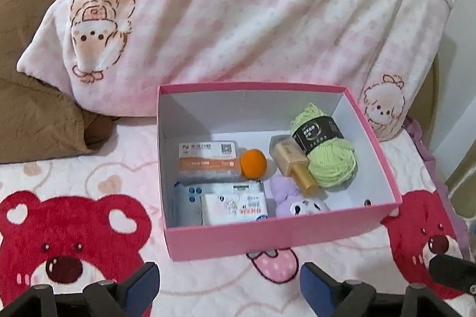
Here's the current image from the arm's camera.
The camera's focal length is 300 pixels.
1. Is the orange ball too wide to fit between the fingers when they open to 0.027 metres? Answer yes or no.
yes
2. Hey, in this wrist-cam shot, is the orange ball down or up from the pink box at <264, 237>?
up
3. Where is the card pack relative to the purple plush in the image, left or right?
left
4. As the camera sees it, how much left or right, up or down, and forward or back does the orange ball at <253, 165> need to travel to get to the purple plush at <297, 204>? Measure in metres. A rough figure will do.
right by 0.05, down by 0.05, back by 0.03
5. Which horizontal direction does the gold bottle take toward the card pack in this image, right or left?
left
